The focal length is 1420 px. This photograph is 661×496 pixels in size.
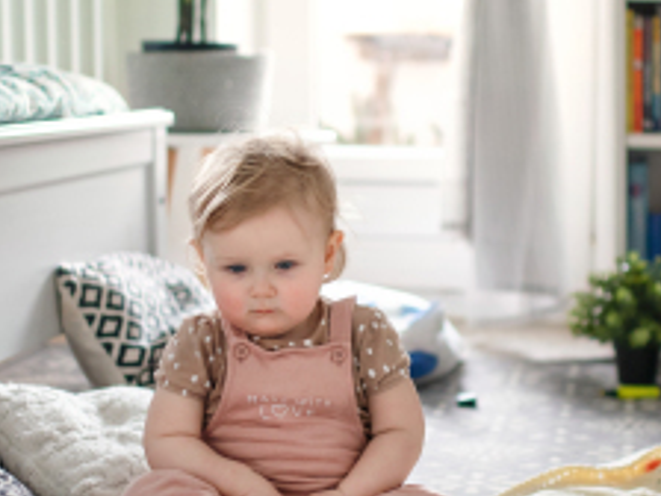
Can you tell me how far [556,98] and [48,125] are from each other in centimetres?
134

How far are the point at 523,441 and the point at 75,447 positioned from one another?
2.64 feet

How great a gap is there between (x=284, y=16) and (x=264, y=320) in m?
2.37

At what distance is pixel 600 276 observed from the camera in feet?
9.29

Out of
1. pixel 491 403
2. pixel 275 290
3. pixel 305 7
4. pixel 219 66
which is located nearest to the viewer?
pixel 275 290

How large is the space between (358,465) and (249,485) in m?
0.12

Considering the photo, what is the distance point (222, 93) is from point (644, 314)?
1.06 m

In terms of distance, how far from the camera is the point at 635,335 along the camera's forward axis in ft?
8.72

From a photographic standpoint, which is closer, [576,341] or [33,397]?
[33,397]

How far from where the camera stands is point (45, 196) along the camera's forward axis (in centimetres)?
226

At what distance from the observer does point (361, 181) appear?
359 centimetres

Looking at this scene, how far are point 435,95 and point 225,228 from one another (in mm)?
2342

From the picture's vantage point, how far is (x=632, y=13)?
3.13 m

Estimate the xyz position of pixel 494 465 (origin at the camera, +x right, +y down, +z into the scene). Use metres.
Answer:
(0.25, 0.33, 2.12)

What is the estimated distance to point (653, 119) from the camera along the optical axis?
10.2 feet

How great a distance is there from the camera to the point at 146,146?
9.10ft

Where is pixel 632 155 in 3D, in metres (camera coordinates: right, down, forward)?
(0.71, -0.22, 3.31)

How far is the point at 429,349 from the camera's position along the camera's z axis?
2780 millimetres

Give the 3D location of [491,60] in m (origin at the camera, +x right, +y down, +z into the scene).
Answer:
(0.36, -0.42, 3.18)

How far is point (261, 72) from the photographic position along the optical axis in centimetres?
322

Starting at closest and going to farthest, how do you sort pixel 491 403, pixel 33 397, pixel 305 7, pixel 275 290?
pixel 275 290
pixel 33 397
pixel 491 403
pixel 305 7

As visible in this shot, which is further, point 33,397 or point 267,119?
point 267,119
